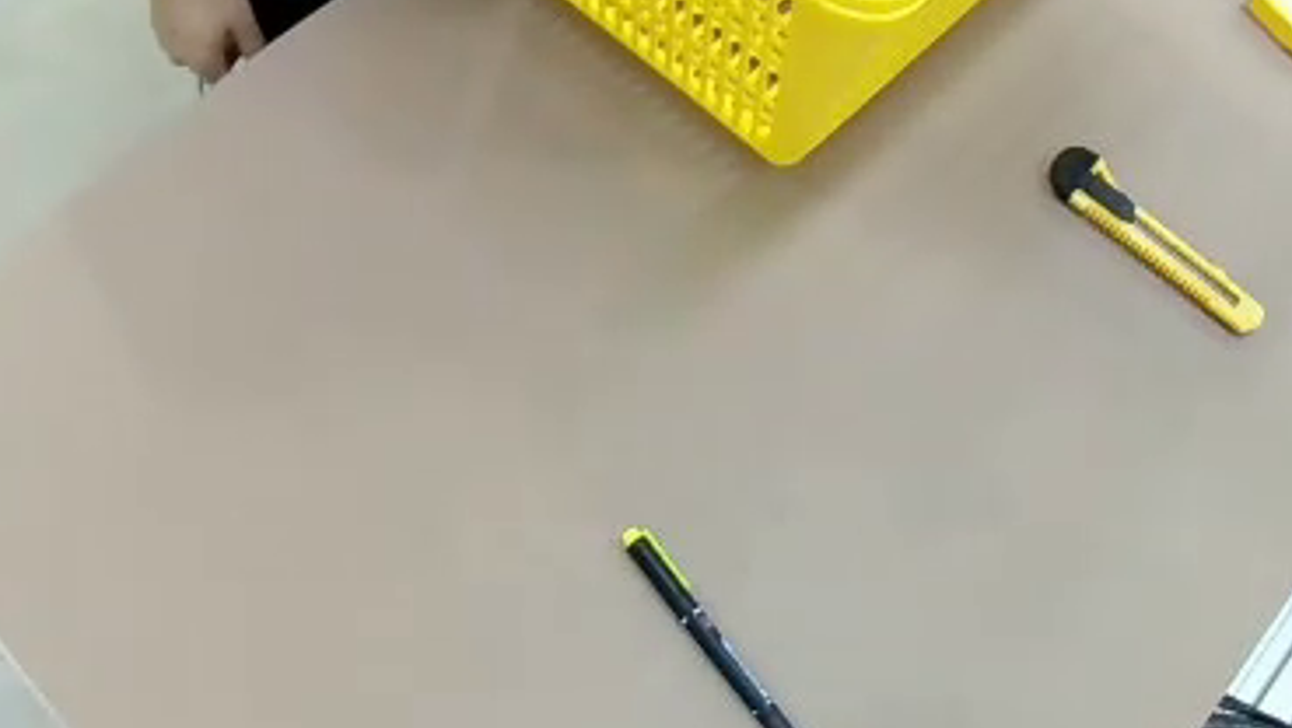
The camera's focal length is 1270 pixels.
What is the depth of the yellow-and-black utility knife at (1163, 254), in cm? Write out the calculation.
True size: about 14.1 cm
Endpoints: (1059, 159), (1248, 332)
Size in the image = sqrt((1248 - 1059)^2 + (332 - 159)^2) = 256 px
Distance = focal length * true size / size in the image = 1270 * 14.1 / 256 = 69.9 cm
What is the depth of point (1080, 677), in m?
0.581
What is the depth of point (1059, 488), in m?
0.614
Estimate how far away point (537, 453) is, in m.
0.580
